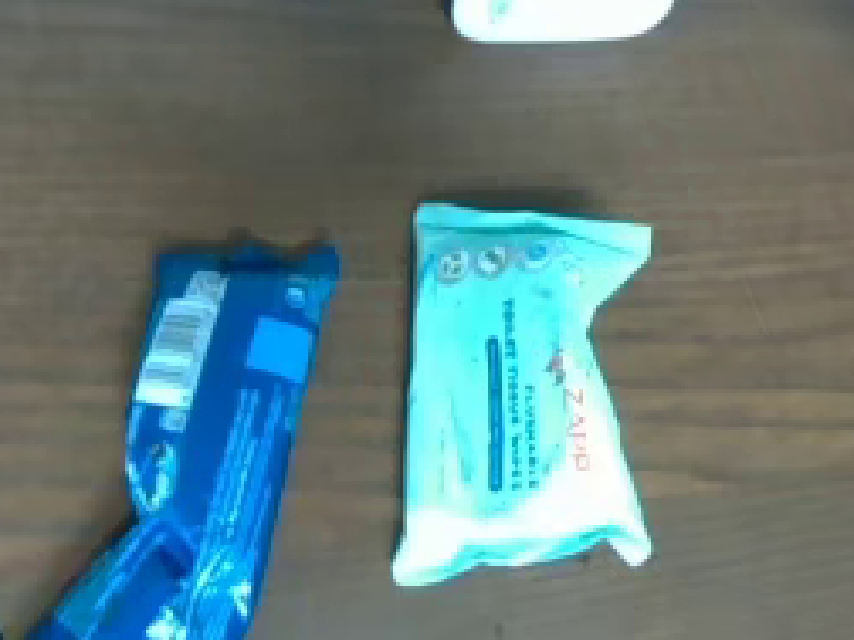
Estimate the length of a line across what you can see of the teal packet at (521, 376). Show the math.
True span: about 11.9 cm
Opposite edges: (521, 215), (521, 563)
Span in pixels = 563 - 215 = 348 px
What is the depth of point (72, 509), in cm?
34.5
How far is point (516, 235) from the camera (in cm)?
37.8
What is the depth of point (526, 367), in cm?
35.0
